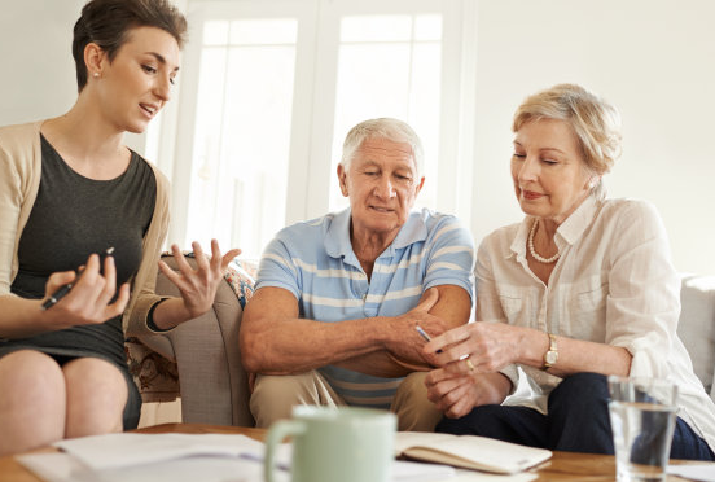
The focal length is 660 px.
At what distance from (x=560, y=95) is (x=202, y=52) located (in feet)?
8.30

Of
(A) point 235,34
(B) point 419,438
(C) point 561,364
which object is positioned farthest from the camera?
(A) point 235,34

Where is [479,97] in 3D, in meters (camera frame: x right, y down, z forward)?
(0.59, -0.68, 3.18)

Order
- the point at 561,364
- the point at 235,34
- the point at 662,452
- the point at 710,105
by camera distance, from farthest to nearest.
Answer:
the point at 235,34
the point at 710,105
the point at 561,364
the point at 662,452

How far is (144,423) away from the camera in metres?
3.08

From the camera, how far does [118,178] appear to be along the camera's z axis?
57.6 inches

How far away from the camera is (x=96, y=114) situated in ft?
4.65

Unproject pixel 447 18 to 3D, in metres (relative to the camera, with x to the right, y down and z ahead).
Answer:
(0.45, -1.12, 3.35)

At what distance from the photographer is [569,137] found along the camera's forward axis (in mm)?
1543

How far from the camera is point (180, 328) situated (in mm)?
1609

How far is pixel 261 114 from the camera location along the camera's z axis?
3500 mm

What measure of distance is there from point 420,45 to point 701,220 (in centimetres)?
156

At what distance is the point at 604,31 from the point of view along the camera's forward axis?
122 inches

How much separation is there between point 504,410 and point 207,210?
2.45m

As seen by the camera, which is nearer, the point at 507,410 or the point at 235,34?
the point at 507,410

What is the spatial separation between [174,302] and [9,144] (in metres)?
0.46

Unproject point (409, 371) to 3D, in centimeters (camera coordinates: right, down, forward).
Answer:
(12, 30, 155)

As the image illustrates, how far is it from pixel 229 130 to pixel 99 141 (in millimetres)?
2142

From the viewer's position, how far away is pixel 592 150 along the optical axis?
1.52 metres

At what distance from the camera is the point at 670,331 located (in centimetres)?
134

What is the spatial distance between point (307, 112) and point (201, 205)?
750mm

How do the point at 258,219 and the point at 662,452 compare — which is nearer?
the point at 662,452
